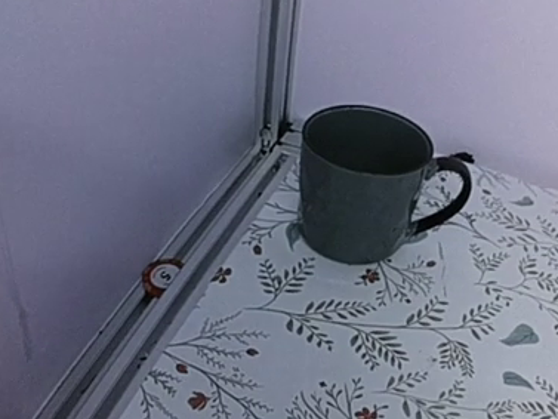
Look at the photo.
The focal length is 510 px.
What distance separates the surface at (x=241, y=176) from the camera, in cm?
48.8 cm
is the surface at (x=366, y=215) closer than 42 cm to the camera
yes
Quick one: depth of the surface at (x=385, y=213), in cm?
32.8 cm
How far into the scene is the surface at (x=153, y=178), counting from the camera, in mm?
380 mm
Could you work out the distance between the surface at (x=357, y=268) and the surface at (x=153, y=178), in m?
0.169 m
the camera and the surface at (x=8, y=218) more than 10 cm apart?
yes
